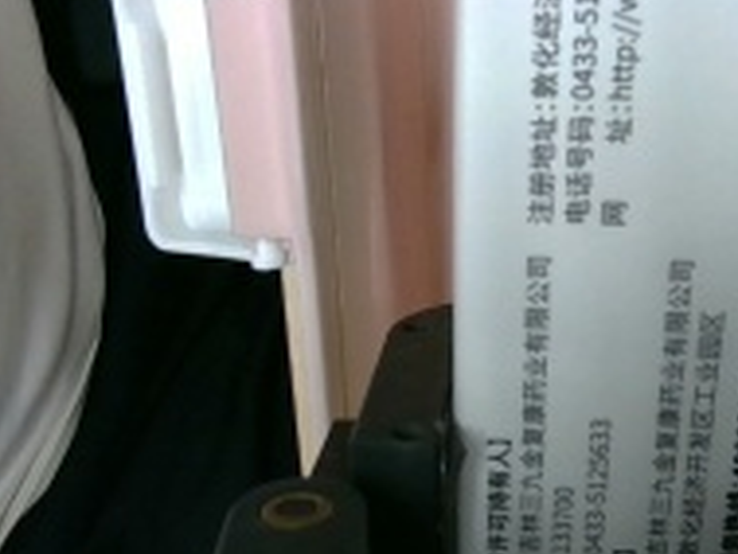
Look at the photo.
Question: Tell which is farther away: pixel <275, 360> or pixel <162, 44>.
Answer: pixel <275, 360>

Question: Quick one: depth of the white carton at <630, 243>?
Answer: roughly 73 mm

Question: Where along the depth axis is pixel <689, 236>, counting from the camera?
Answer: roughly 72 mm

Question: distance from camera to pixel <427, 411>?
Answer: roughly 80 mm

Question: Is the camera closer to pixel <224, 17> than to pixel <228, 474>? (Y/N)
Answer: Y

